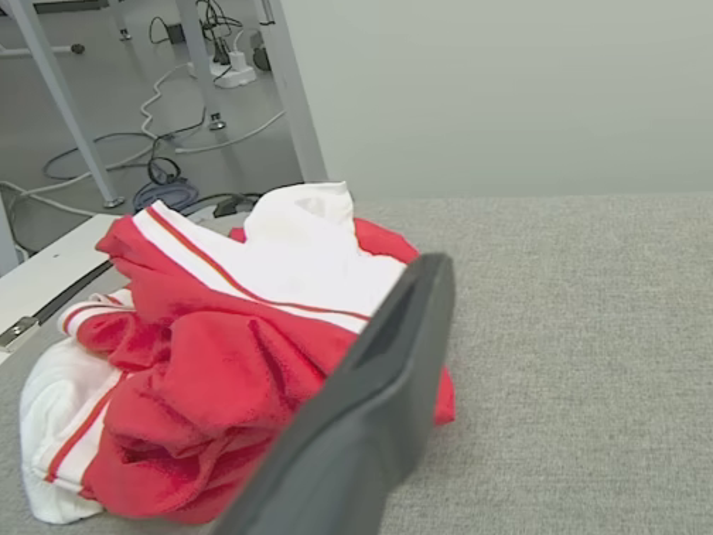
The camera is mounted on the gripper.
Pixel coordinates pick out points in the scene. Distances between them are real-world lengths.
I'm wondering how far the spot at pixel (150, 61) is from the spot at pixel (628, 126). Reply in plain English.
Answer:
They're about 187.5 centimeters apart.
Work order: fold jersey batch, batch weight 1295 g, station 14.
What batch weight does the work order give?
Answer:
1295 g
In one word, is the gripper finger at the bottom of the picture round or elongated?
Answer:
Elongated
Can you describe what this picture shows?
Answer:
A crumpled red and white garment lies on a grey fabric-like surface in front of a dark gripper finger, with table legs and tangled cables on the floor behind.
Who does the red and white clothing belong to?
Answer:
The photo can't tell me that.
